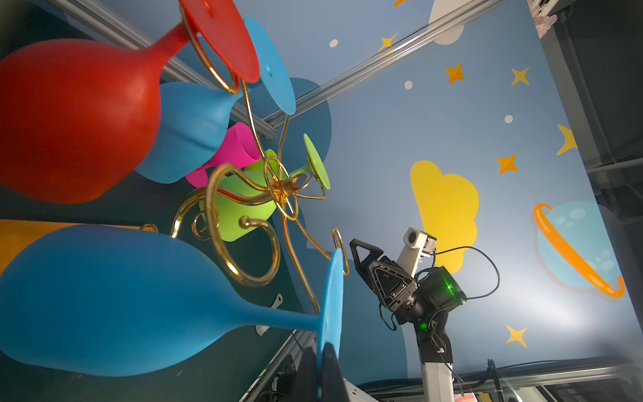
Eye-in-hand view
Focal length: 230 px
Is the spot at pixel [133, 149] farther from the camera than the spot at pixel [528, 259], or is it the other way around?
Answer:
The spot at pixel [528, 259]
distance camera the spot at pixel [546, 295]
Answer:
67.2 centimetres
camera to the spot at pixel [500, 88] distance pls
Answer:
72.3 centimetres
